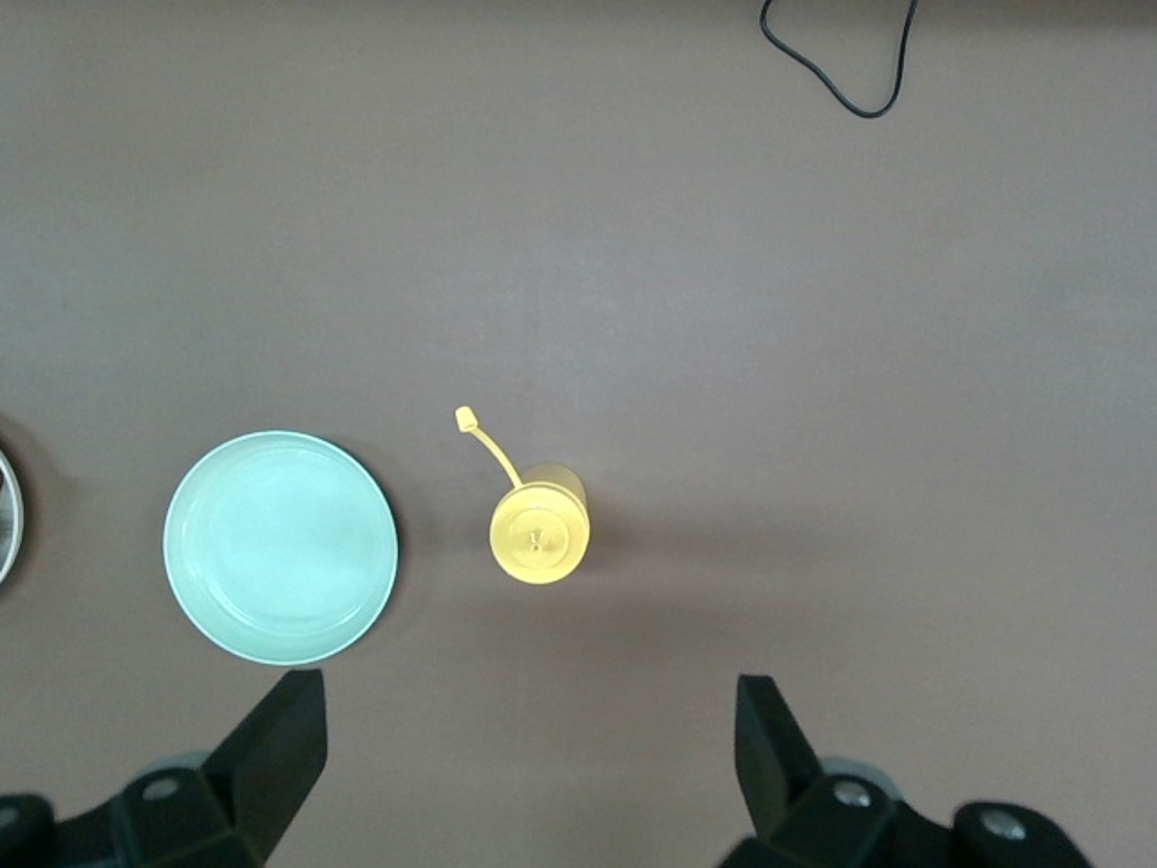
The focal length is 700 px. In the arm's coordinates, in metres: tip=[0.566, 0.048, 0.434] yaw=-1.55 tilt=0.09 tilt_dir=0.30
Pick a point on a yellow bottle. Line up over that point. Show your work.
Yellow bottle: at (539, 525)
Going straight down, the gripper lands at: (573, 522)
Error right in the image ≈ -0.020 m
Error up in the image ≈ -0.001 m
Image right, in the arm's axes = (cos(yaw), sin(yaw)) = (cos(-1.55), sin(-1.55)) = (0.021, -1.000)
Image up, in the arm's axes = (-sin(yaw), cos(yaw)) = (1.000, 0.021)
Move = error right · image right + error up · image up = -0.020 · (0.021, -1.000) + (-0.001) · (1.000, 0.021) = (-0.001, 0.020) m
New position = tip + move = (0.566, 0.048) + (-0.001, 0.020) = (0.565, 0.068) m
Distance to move = √((-0.001)² + 0.020²) = 0.02002 m
Lined up to begin with (within 0.02 m)? 0.02002 ≥ 0.02, so no
